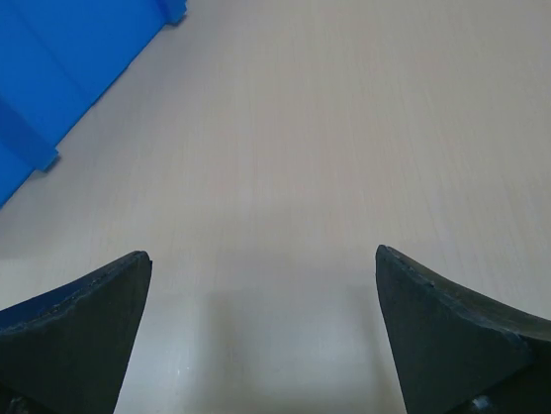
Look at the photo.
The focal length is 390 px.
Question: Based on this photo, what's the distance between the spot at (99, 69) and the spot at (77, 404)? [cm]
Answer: 22.0 cm.

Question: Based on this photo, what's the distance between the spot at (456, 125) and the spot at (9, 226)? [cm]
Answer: 26.2 cm.

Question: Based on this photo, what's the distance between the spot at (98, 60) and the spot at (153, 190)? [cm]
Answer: 10.0 cm.

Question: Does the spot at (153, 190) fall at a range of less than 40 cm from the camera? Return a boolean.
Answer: True

